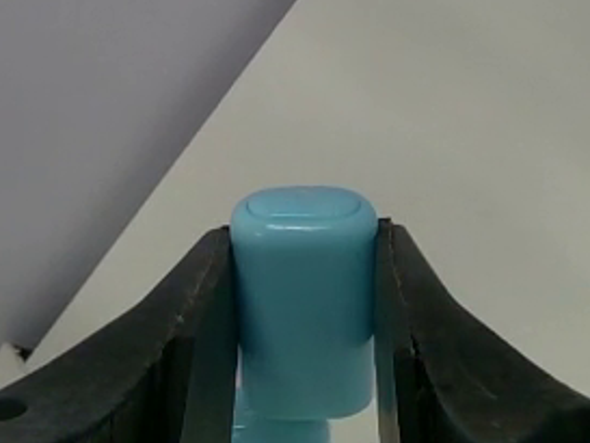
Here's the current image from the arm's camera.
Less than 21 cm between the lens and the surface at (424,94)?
no
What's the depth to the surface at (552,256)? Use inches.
around 16.3 in
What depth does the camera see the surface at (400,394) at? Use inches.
around 3.3 in
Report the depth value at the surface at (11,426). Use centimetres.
around 7.2 cm
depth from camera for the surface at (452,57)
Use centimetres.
around 49.4 cm
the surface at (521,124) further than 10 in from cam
yes
